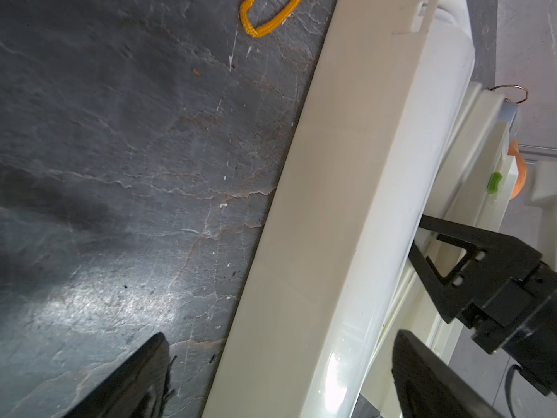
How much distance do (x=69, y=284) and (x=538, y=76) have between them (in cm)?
79.1

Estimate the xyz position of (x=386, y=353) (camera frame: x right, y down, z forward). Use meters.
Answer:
(0.124, 0.155, 0.300)

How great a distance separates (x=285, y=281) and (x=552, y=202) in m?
0.204

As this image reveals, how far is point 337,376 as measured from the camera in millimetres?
130

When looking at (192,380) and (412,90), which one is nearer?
(412,90)

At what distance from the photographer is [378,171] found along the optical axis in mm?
120

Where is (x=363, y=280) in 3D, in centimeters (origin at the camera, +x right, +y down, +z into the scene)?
(4.1, 3.2, 12.5)

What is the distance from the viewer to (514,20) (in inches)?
17.30

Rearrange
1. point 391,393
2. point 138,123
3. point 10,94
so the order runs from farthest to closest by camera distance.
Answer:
1. point 391,393
2. point 138,123
3. point 10,94

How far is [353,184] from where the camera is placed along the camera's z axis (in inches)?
5.01

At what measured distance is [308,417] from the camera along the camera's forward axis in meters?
0.127

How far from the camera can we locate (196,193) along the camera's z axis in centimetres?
13.1

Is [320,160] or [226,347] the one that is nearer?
[320,160]

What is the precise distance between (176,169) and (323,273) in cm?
8.5

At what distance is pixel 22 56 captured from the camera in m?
0.079

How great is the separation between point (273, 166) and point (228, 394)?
13.3cm

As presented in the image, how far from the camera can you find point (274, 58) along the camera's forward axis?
0.141 metres

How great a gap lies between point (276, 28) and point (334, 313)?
5.49 inches

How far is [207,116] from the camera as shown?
0.406 feet

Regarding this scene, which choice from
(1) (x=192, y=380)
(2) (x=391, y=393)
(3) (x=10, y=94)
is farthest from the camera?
(2) (x=391, y=393)

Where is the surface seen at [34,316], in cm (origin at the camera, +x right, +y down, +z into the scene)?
(-9.2, 3.8, 10.0)

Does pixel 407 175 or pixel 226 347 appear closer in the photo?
pixel 407 175

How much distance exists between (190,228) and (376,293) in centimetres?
9.9
